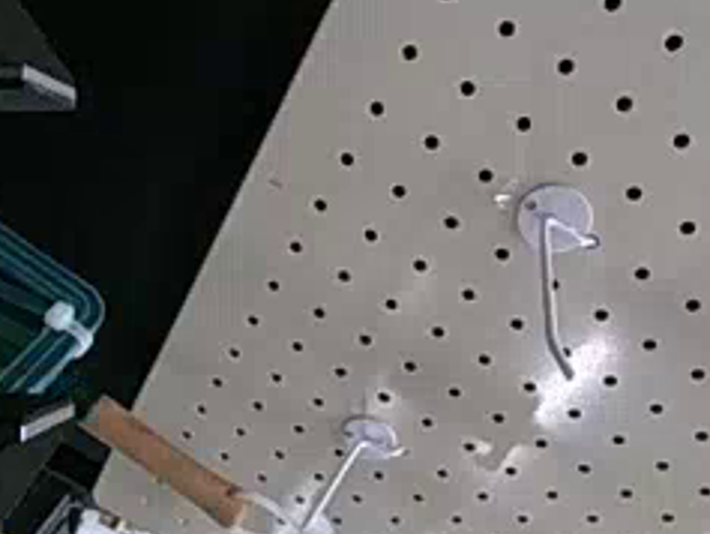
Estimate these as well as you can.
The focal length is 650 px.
From the spot at pixel 280,415, how far is the spot at pixel 489,25 (mm)? A rough figure will do. Say it as you would aloud.

Two hundred fifty-nine millimetres.

Please estimate how far the spot at pixel 675,370 lies from the spot at pixel 660,463. Give it in mm. A rough figure will do. Say it as you would aloud.

Sixty-four millimetres.

So which is further, the spot at pixel 280,415 or the spot at pixel 489,25?

The spot at pixel 280,415.

Check which of the spot at pixel 585,424 and the spot at pixel 489,196 is farther from the camera.

The spot at pixel 585,424.

how far is it the spot at pixel 585,424 to the spot at pixel 199,313
Give it in mm. A rough figure will do. Say it as you would aloud.

Two hundred twenty-six millimetres.

depth from camera for the spot at pixel 199,313
Give it in mm. A rough figure will do. Say it as you would aloud.

Three hundred seventy-nine millimetres.

